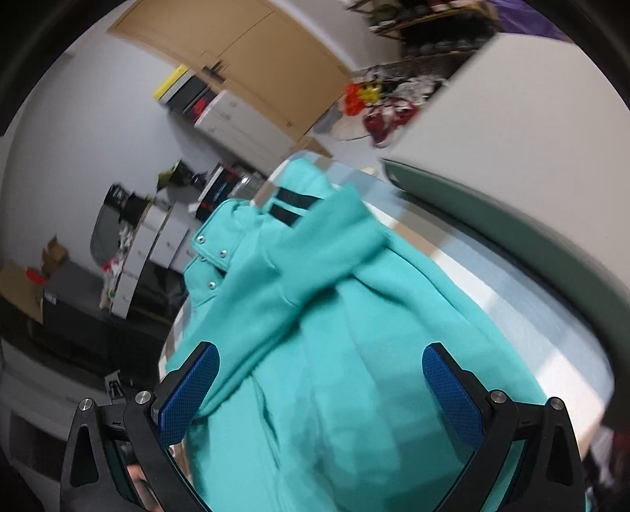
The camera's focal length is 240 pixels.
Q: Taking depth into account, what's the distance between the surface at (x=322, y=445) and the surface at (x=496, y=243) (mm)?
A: 203 mm
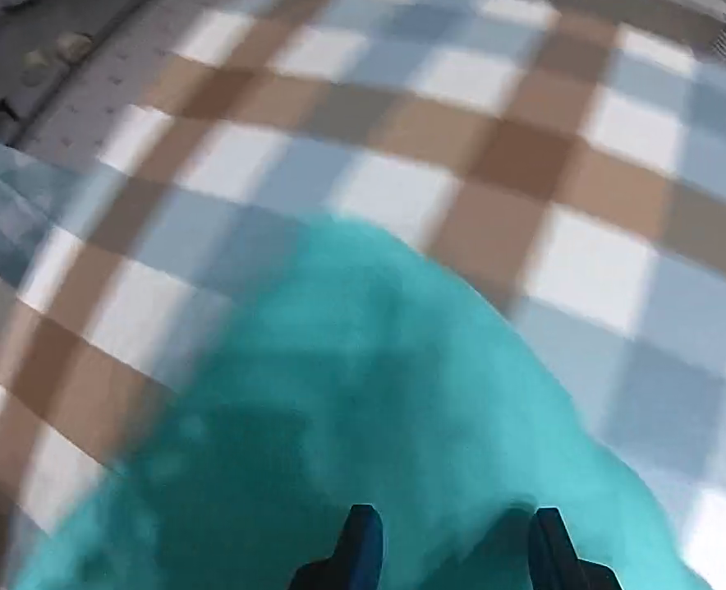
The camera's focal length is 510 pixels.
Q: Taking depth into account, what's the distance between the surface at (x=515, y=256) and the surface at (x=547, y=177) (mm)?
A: 64 mm
